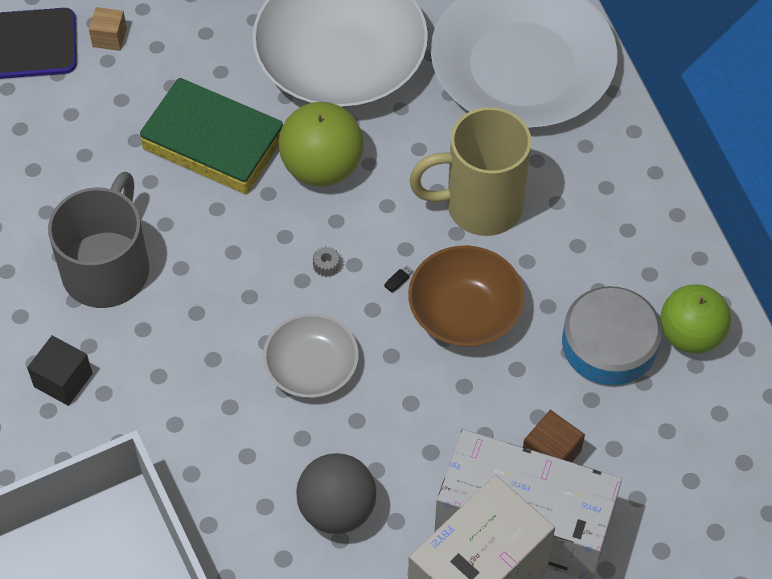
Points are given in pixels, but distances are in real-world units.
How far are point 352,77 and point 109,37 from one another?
9.40 inches

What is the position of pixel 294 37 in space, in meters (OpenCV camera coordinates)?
(-0.089, -0.247, 1.808)

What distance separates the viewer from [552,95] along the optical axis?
1777mm

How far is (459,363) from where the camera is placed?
1635 millimetres

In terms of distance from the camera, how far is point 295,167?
1687mm

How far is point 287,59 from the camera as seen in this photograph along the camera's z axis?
5.885ft

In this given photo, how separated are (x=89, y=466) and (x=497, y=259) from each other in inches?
16.04

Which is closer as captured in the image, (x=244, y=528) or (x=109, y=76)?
(x=244, y=528)

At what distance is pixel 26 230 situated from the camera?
5.590ft

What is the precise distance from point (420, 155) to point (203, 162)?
204 millimetres

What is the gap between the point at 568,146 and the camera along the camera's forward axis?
1752 mm

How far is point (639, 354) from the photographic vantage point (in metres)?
1.600

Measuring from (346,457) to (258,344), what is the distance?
0.552 ft

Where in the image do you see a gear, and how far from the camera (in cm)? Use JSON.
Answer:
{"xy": [326, 256], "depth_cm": 168.2}

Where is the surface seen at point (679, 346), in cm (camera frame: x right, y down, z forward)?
(25.6, 5.0, 161.5)

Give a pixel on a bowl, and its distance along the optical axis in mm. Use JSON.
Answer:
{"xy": [466, 295], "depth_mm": 1665}

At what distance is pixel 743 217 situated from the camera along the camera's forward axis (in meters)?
2.519

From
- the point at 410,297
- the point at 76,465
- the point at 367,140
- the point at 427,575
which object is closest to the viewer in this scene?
the point at 427,575

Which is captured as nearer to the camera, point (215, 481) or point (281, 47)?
point (215, 481)
